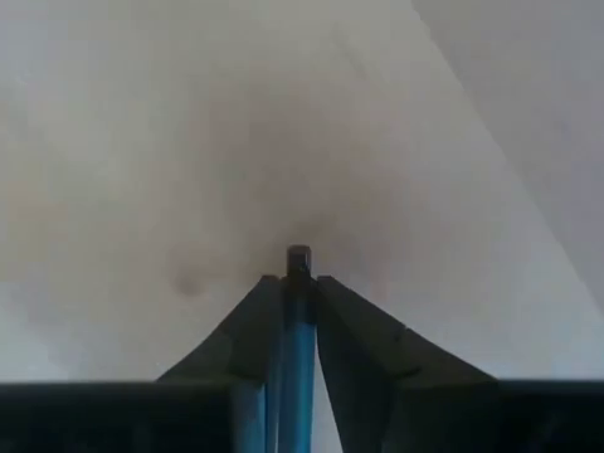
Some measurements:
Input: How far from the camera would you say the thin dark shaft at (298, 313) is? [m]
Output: Roughly 0.102 m
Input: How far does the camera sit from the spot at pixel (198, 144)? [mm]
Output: Roughly 107 mm
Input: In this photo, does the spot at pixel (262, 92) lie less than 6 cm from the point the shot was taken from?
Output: No
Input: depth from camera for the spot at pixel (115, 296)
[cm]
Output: Roughly 11.7 cm
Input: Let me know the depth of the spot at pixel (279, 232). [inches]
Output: Roughly 4.5 in
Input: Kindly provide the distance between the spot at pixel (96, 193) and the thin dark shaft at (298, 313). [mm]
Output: Roughly 65 mm
